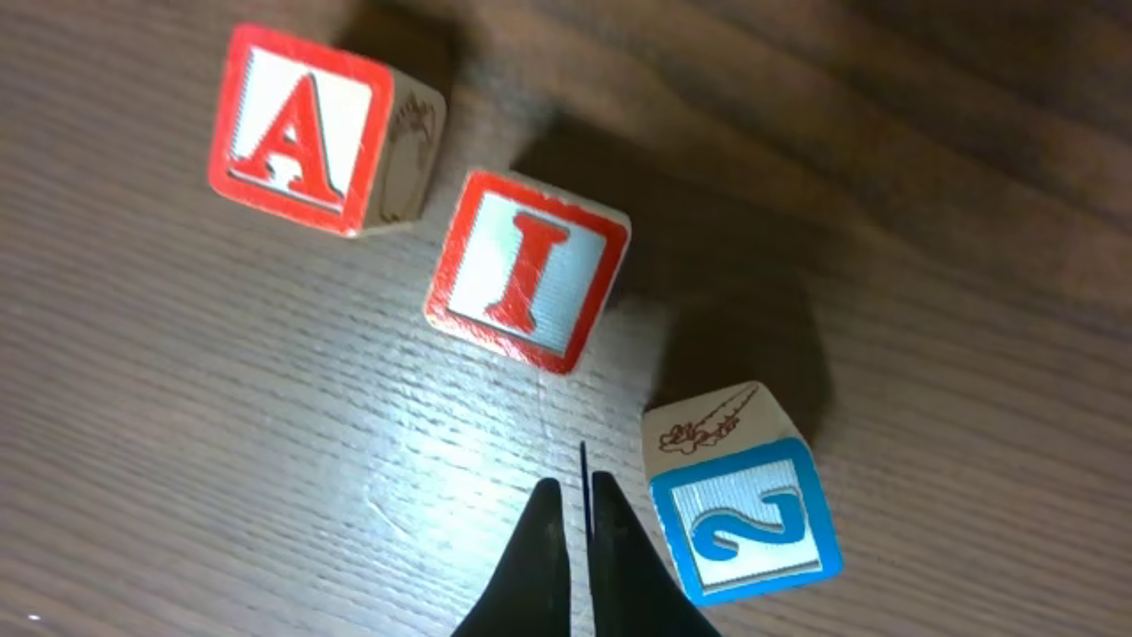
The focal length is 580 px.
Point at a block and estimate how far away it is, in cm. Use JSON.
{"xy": [328, 121], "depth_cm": 9.8}
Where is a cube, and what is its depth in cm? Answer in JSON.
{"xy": [729, 460], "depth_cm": 10.2}
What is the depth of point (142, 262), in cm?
14.0
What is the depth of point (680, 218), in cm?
12.4
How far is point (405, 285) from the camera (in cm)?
13.4
